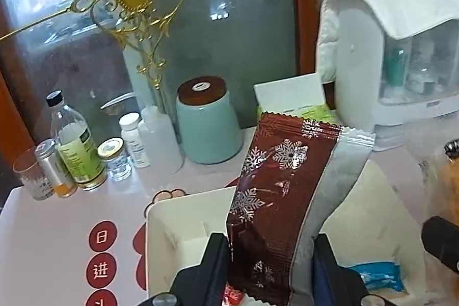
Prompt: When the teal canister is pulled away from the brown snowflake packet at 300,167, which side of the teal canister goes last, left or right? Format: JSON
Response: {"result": "right"}

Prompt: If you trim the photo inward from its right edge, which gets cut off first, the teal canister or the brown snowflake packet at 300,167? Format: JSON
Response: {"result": "the brown snowflake packet"}

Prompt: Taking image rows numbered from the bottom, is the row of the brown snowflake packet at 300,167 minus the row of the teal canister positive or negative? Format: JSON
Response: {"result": "negative"}

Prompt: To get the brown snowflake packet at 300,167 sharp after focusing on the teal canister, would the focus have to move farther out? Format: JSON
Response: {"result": "no"}

